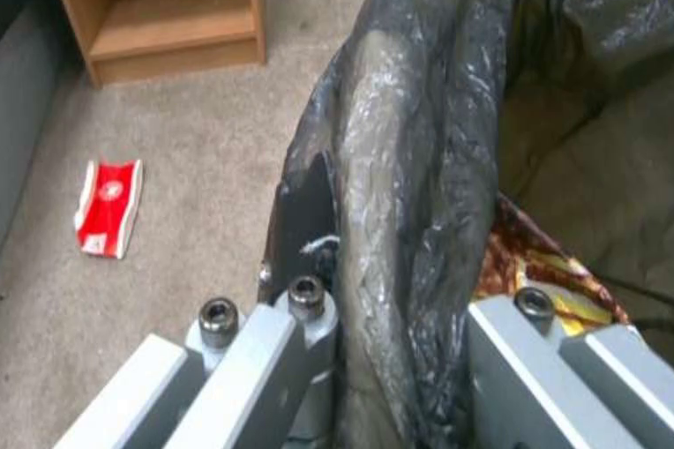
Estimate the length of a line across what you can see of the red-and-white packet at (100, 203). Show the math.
True size ≈ 10.3 cm
Opposite edges: (80, 199), (136, 211)
Size in pixels = √((136 − 80)² + (211 − 199)²) = 57 px
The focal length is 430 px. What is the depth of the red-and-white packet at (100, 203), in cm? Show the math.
Depth = focal length × true size / size in pixels = 430 × 10.3 / 57 = 77.7 cm
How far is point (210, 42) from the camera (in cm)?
93.1
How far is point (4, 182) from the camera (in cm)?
74.9
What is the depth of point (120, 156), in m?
0.836
